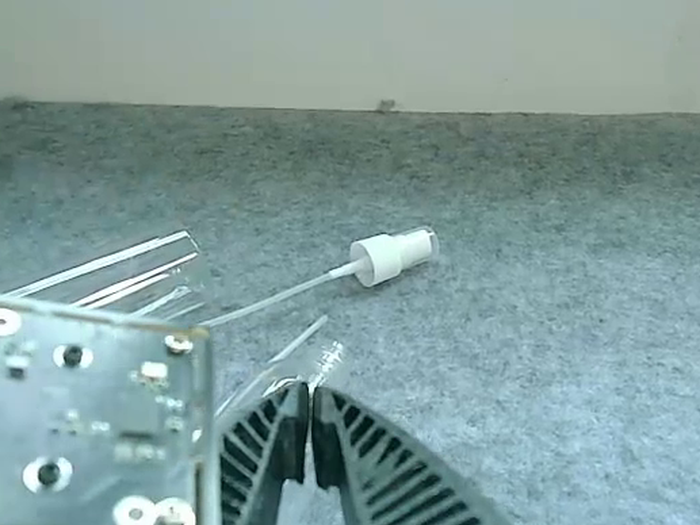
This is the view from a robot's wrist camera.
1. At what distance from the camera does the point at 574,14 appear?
398 millimeters.
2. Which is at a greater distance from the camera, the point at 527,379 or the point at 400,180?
The point at 400,180.
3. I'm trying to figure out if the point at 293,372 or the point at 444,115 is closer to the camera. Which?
The point at 293,372.
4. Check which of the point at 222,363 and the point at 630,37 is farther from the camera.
The point at 630,37.
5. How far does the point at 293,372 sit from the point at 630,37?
322 millimeters.
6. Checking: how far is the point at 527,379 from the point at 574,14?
264 millimeters.
